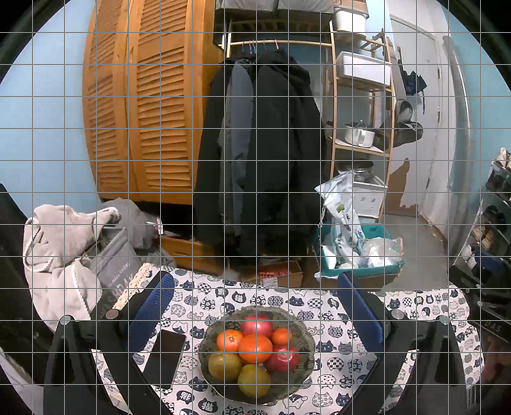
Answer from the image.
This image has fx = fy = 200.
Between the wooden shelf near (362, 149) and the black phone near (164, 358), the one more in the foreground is the black phone.
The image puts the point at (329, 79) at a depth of 76.9 centimeters.
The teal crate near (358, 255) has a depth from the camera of 65.6 centimeters.
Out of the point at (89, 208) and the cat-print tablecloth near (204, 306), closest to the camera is the cat-print tablecloth near (204, 306).
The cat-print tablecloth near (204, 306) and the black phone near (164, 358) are 17.9 centimeters apart.
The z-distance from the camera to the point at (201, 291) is 49.9 centimeters.
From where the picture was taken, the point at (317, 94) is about 89.3 centimeters away.
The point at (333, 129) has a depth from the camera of 71.4 centimeters.
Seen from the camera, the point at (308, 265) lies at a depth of 79.7 centimeters.
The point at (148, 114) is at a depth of 63.6 centimeters.
